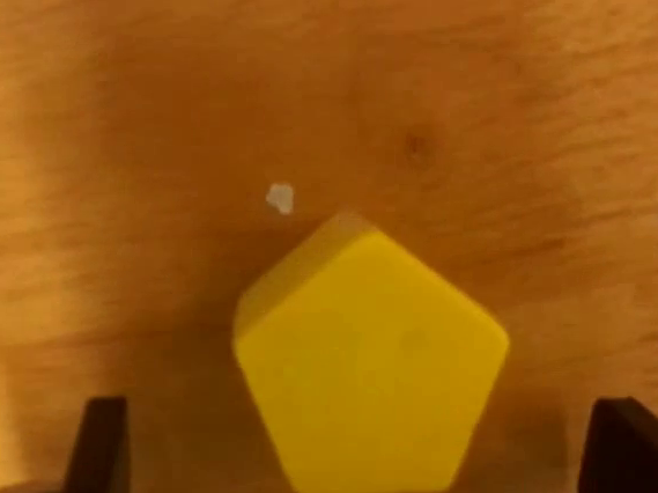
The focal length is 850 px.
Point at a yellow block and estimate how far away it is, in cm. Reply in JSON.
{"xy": [371, 351], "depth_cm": 12.1}
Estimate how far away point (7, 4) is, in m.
0.15
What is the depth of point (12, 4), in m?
0.15
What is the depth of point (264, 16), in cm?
14.7
